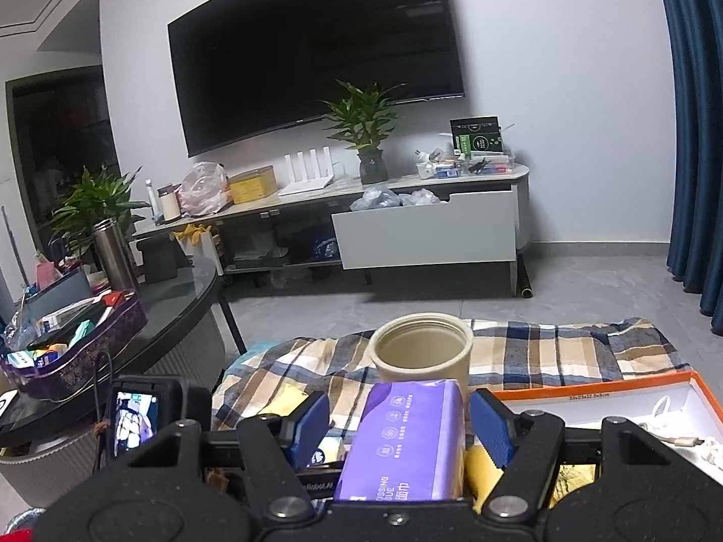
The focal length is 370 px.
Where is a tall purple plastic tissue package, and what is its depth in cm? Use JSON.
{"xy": [410, 443], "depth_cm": 22.0}
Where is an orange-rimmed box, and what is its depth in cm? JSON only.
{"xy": [597, 392], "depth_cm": 30.7}
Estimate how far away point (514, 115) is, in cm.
136.6
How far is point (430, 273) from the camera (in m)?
1.652
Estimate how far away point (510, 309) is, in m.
1.305
